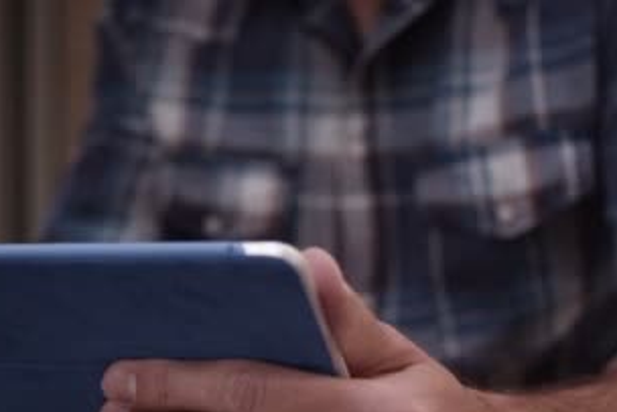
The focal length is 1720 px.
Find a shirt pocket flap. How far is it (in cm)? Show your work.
Pixel: (508, 185)
Edge pixels: (421, 203), (593, 165)
Size in pixels = √((593 - 421)² + (203 - 165)²) = 176 px
Actual size ≈ 11.7 cm
Depth = focal length · actual size / size in pixels = 1720 · 11.7 / 176 = 114.3 cm
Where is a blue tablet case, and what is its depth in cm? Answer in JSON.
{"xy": [1, 348], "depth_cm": 69.7}
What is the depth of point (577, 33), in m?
1.13
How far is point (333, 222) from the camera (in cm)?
118.7
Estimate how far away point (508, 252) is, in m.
1.14
